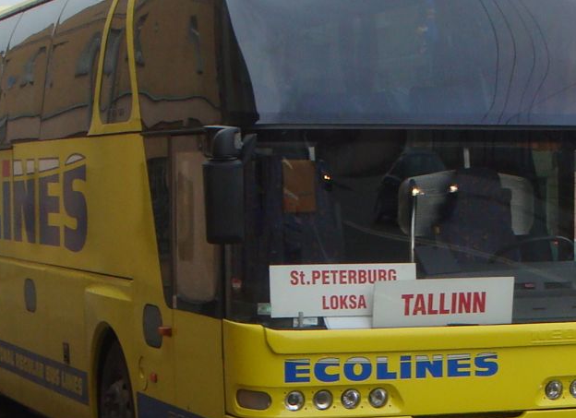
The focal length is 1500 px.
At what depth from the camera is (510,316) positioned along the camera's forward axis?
732 centimetres

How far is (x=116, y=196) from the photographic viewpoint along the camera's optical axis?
873 cm

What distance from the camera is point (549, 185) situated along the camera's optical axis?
755 cm

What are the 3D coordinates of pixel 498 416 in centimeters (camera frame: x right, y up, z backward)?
(103, -101, -729)

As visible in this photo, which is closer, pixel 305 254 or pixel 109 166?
pixel 305 254

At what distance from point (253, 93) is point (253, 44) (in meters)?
0.28

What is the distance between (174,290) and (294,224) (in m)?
0.96

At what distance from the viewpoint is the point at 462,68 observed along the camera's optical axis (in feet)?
24.4

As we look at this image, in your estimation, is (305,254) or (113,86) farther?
(113,86)

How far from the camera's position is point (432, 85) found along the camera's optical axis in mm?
7350

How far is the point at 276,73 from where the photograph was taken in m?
7.16

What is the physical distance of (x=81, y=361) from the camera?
373 inches

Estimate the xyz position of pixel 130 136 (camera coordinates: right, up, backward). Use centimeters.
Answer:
(-89, 41, -853)

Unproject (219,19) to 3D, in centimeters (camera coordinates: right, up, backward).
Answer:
(-34, 93, -741)

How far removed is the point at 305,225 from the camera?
281 inches

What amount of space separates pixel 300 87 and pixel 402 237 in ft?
2.88

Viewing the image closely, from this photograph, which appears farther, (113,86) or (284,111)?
(113,86)

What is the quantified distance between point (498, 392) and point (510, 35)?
1811mm

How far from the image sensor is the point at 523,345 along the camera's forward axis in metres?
7.28

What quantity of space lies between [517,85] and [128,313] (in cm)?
259

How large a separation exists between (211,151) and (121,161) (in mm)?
1891
